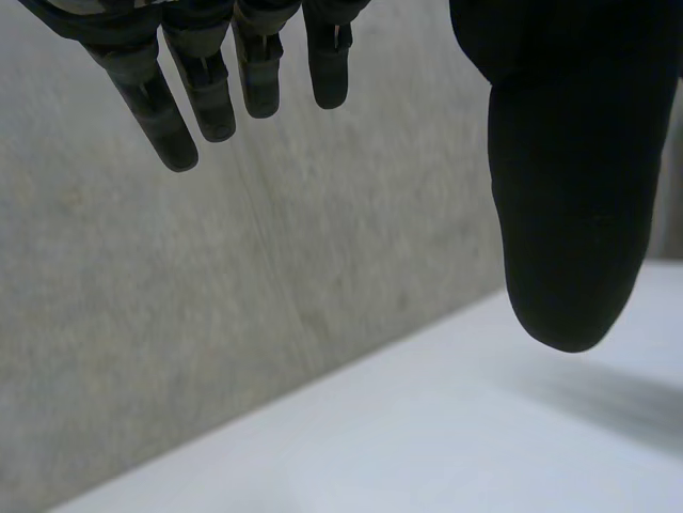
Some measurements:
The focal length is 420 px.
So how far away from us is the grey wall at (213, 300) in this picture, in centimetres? The grey wall at (213, 300) sits about 67 centimetres away.
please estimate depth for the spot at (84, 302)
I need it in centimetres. That's 60 centimetres.
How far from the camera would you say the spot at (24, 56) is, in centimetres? 56 centimetres from the camera.
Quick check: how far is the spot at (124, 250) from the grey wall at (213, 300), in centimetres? Roughly 15 centimetres in a straight line.
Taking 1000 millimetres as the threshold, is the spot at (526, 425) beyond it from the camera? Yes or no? no
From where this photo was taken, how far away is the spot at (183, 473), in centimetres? That's 59 centimetres.
